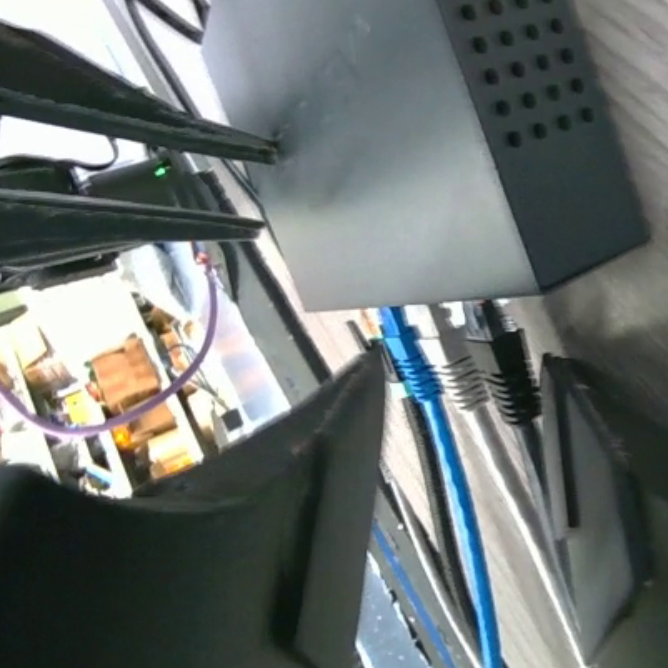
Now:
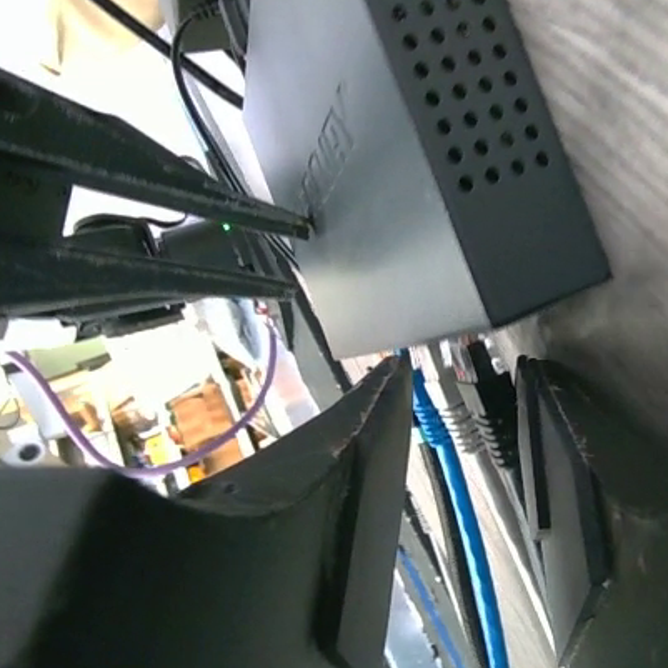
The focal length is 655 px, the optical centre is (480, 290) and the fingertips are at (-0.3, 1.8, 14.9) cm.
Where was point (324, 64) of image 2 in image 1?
out of view
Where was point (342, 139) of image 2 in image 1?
[348, 81]
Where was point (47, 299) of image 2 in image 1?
out of view
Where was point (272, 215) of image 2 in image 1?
[236, 140]
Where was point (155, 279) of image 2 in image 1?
[117, 227]
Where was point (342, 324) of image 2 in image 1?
[319, 276]
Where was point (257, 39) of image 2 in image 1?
out of view
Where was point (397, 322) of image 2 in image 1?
[401, 280]
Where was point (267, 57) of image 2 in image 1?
out of view
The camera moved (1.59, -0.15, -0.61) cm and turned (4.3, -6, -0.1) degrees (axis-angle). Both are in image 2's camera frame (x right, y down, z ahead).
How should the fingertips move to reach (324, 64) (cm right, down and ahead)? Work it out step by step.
In image 1: out of view, so can't triangulate
Depth ~ 13.3 cm
Right of the camera = (x - centre x) * depth / focal length = (324 - 480) * 13.3 / 655 = -3.2 cm
Down from the camera = (y - centre y) * depth / focal length = (64 - 290) * 13.3 / 655 = -4.6 cm
Offset = (right, down, depth) - fingertips = (-3.2, -4.6, 13.3) - (-0.3, 1.8, 14.9) = (-2.9, -6.4, -1.6) cm
If I closed now, would that point be between the fingertips? no
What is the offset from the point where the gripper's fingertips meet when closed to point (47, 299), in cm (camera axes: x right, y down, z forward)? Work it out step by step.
In image 1: out of view, so can't triangulate
Depth ~ 15.8 cm
Right of the camera ~ -10.6 cm
Down from the camera ~ 0.2 cm
Offset = (right, down, depth) - fingertips = (-10.6, 0.2, 15.8) - (-0.3, 1.8, 14.9) = (-10.3, -1.6, 0.9) cm
If I closed now, would that point be between the fingertips? no
